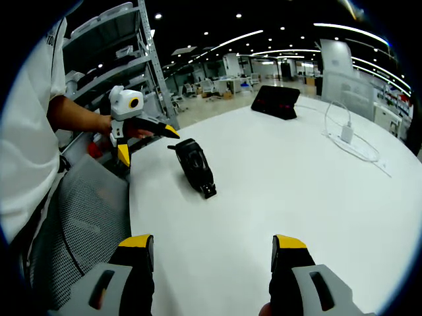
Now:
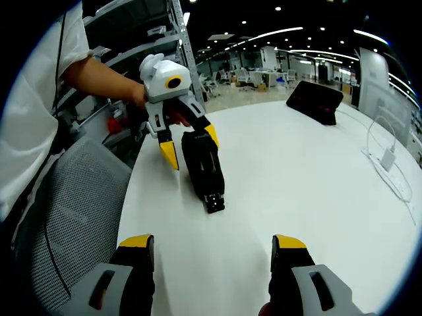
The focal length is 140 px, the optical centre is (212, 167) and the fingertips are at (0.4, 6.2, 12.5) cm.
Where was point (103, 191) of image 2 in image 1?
[109, 203]
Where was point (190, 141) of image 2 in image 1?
[182, 148]
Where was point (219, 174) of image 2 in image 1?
[208, 169]
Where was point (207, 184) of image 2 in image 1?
[200, 178]
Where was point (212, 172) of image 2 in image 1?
[203, 168]
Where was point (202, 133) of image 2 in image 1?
[190, 141]
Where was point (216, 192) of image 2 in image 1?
[207, 182]
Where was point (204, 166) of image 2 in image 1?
[198, 164]
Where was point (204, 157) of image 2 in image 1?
[196, 157]
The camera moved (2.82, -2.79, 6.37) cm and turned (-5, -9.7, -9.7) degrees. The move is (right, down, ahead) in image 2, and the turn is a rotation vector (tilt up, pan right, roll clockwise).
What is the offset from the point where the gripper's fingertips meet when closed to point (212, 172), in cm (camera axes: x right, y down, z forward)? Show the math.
Match in image 1: (203, 168)
Lens distortion: small
Without the rotation = (203, 168) rotated by (5, 9.7, 9.7) degrees = (228, 156)
Parallax in x = 228 - 212 = 16 px
Pixels from centre = 228 - 212 = 16 px
Depth = (focal length · move right - pixels from centre · move ahead) / parallax = (140 · 2.82 - 16 · 6.37) / 16 = (394.8 - 101.92) / 16 = 292.88 / 16 = 18.3 cm
Right of the camera ≈ 0.0 cm
Down from the camera ≈ 0.5 cm
Offset = (right, down, depth) - fingertips = (0.0, 0.5, 18.3) - (0.4, 6.2, 12.5) = (-0.4, -5.7, 5.8) cm
Would the fingertips close on that exact spot? no
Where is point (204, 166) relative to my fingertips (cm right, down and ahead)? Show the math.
Match in image 1: (198, 164)
Lens distortion: small
Without the rotation = (198, 164) rotated by (5, 9.7, 9.7) degrees = (223, 151)
Parallax in x = 223 - 204 = 19 px
Pixels from centre = 223 - 212 = 11 px
Depth = (focal length · move right - pixels from centre · move ahead) / parallax = (140 · 2.82 - 11 · 6.37) / 19 = (394.8 - 70.07) / 19 = 324.73 / 19 = 17.1 cm
Right of the camera = (x - centre x) · depth / focal length = (204 - 212) · 17.1 / 140 = -1.0 cm
Down from the camera = (y - centre y) · depth / focal length = (166 - 167) · 17.1 / 140 = -0.1 cm
Offset = (right, down, depth) - fingertips = (-1.0, -0.1, 17.1) - (0.4, 6.2, 12.5) = (-1.4, -6.3, 4.6) cm
Would the fingertips close on that exact spot? no
